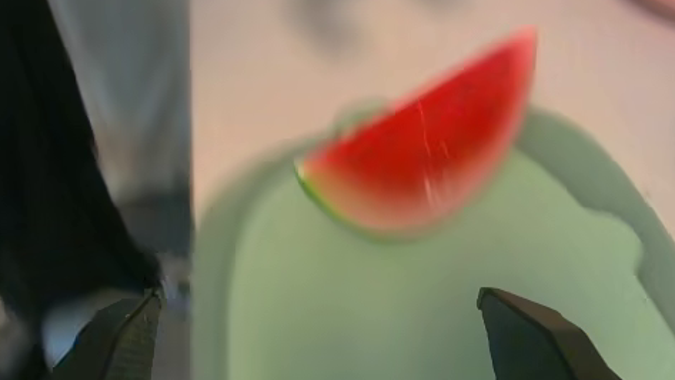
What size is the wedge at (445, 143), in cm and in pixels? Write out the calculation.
Physical size ≈ 10.8 cm
Endpoints: (333, 210), (529, 95)
Size in the image = √((529 - 333)² + (210 - 95)²) = 227 px
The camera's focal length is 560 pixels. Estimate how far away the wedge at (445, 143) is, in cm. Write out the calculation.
Distance from the camera = focal length · physical size / size in the image = 560 · 10.8 / 227 = 26.6 cm
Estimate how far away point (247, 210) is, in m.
0.309
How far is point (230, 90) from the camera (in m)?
0.376
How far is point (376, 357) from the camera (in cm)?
24.4
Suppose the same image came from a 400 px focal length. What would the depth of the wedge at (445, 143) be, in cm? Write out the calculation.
Distance from the camera = focal length · physical size / size in the image = 400 · 10.8 / 227 = 19.0 cm
